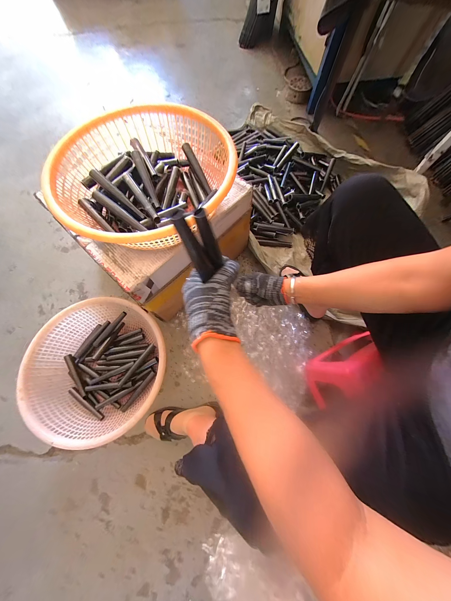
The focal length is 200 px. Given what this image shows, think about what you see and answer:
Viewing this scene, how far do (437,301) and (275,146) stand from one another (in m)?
1.005

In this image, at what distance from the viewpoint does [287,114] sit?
1076 mm

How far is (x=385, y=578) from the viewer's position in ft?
0.416

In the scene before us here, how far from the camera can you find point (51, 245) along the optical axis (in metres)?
0.809

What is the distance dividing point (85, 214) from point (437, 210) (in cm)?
143.2

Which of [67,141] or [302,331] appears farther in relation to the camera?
[302,331]

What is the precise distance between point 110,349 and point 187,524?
1.813 feet

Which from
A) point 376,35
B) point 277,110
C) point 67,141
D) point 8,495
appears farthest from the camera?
point 277,110

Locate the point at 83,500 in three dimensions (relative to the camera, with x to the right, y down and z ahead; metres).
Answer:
(-0.401, 0.567, 0.554)

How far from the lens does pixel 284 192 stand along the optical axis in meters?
0.826

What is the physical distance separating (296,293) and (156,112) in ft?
1.881

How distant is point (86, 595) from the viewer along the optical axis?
0.496 metres

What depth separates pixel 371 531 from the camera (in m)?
0.152

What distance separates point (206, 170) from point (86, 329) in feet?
2.150

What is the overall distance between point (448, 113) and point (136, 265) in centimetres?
150.9

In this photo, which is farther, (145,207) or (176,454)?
(176,454)

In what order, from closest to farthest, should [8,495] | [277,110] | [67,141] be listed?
1. [67,141]
2. [8,495]
3. [277,110]

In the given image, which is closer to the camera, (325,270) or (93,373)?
(325,270)

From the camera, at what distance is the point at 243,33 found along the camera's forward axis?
134.0 centimetres

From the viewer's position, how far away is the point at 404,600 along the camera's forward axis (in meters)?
0.117

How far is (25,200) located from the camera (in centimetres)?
86.8

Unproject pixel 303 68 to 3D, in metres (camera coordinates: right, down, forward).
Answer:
(0.440, -1.305, 1.103)

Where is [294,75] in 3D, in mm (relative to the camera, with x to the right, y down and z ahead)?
(396, -1297, 1130)
